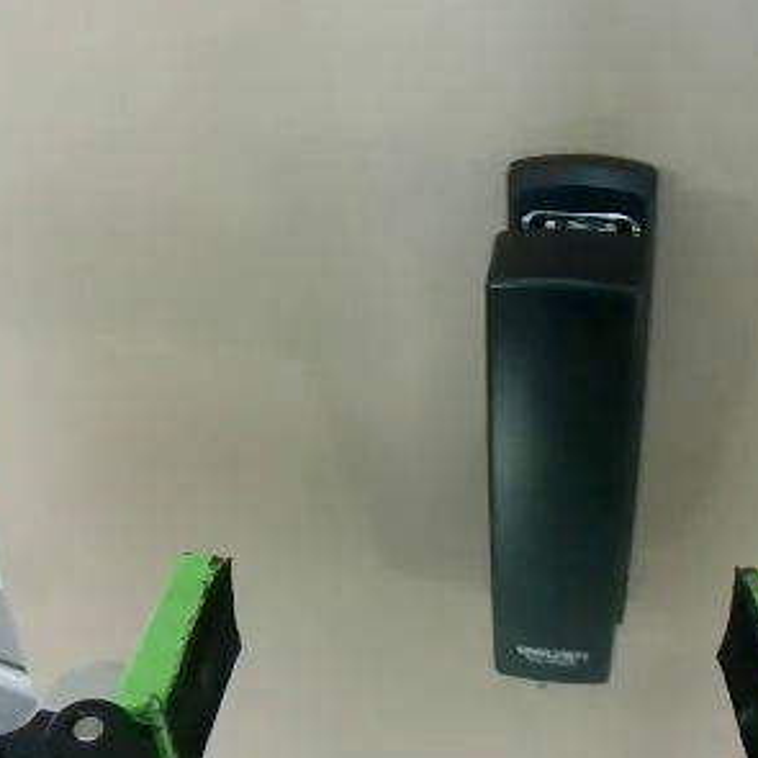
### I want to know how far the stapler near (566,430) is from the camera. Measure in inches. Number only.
6.5

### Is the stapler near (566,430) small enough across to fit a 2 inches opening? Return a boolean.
true

